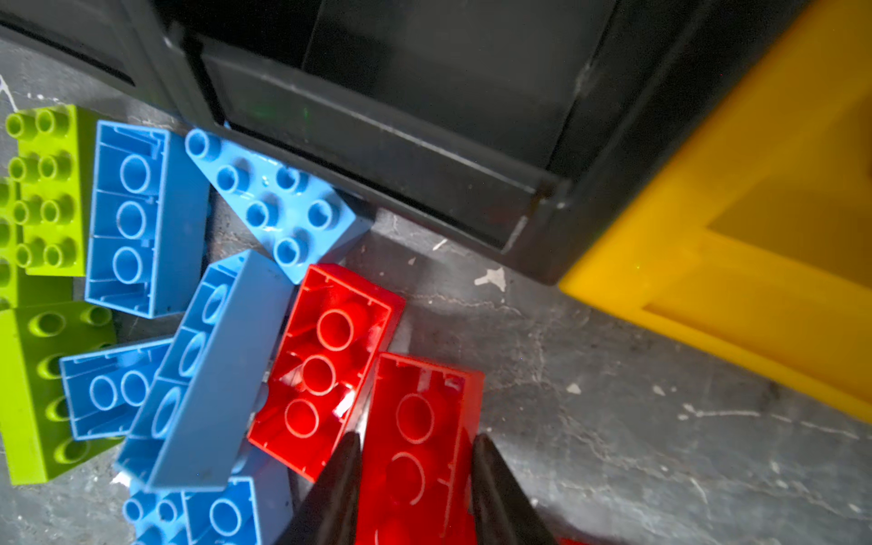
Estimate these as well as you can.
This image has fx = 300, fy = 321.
> The yellow bin at 734,258 lands on which side, right or left, if the image is flipped side-to-side?
(A) left
(B) right
(A)
> Would a gripper starting at the left edge of the image have more or less risk of hitting the yellow bin at 734,258 than one at the right edge?
(A) more
(B) less
(B)
